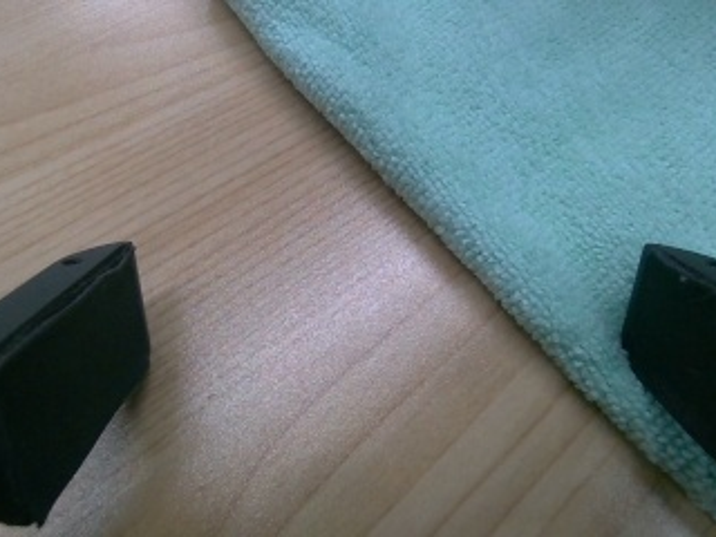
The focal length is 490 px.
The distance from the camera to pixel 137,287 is eight centimetres.
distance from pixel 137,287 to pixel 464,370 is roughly six centimetres
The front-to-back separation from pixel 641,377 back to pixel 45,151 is three centimetres.
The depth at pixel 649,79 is eleven centimetres.
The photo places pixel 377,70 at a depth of ten centimetres.
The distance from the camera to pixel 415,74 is eleven centimetres.
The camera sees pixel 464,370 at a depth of ten centimetres.
